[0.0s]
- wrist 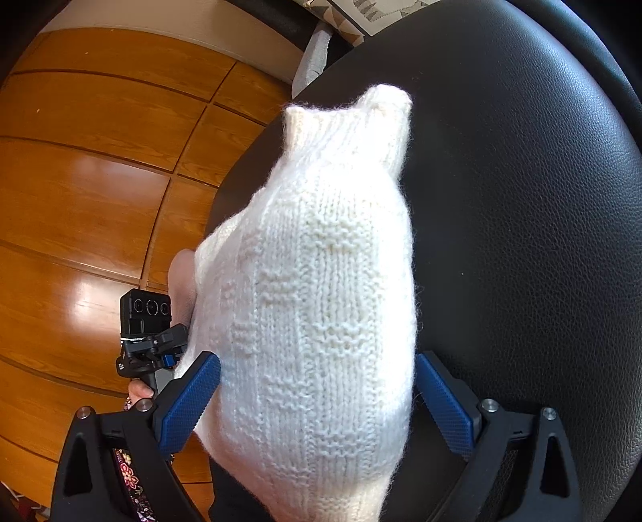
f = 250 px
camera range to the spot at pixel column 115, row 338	62.0 centimeters
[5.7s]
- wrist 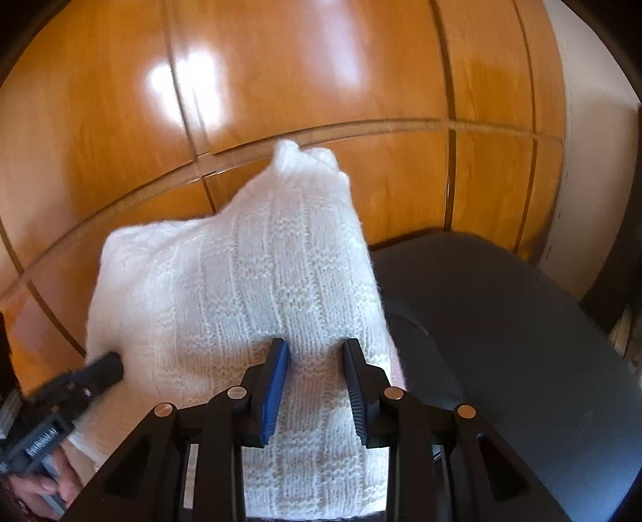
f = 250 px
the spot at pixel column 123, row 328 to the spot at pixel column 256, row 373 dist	12.3 centimeters
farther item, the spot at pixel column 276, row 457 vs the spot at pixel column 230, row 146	The spot at pixel column 230, row 146
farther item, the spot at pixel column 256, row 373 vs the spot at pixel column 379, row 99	The spot at pixel column 379, row 99
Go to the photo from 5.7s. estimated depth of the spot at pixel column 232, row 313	11.9 centimeters
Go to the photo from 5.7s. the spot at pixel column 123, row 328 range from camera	13.3 centimeters
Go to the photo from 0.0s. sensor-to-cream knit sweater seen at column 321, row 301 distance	9.5 centimeters
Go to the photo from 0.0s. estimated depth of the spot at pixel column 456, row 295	10.4 centimeters
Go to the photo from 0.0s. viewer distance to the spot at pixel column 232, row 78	88.0 centimeters
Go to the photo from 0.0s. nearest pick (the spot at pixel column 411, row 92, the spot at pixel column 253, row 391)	The spot at pixel column 253, row 391
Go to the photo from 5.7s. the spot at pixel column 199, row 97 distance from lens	21.6 centimeters
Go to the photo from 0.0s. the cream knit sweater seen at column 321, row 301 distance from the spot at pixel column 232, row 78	136.5 centimeters
